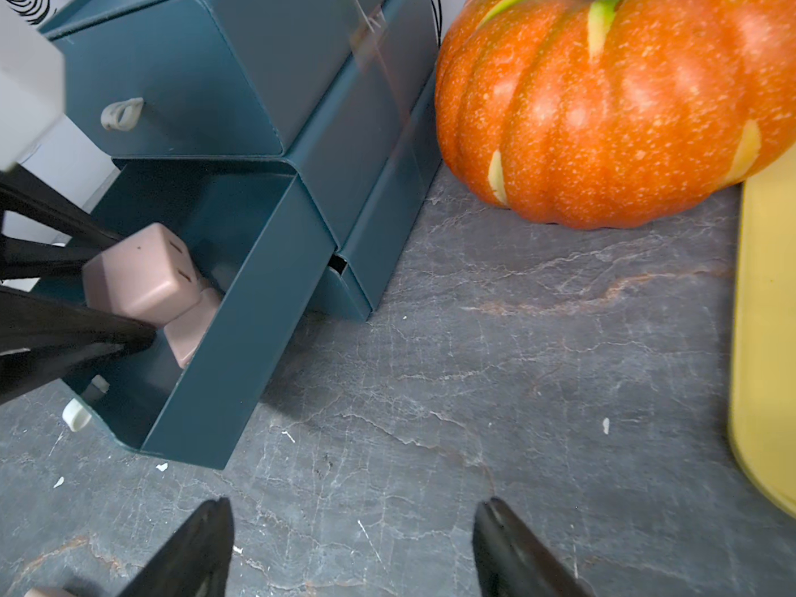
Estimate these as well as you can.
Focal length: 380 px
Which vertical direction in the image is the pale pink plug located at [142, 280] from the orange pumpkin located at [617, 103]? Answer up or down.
Down.
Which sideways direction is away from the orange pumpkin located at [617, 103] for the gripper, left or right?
Left.
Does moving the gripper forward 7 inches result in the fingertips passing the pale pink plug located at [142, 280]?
Yes.
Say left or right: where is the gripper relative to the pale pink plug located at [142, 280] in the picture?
Right.
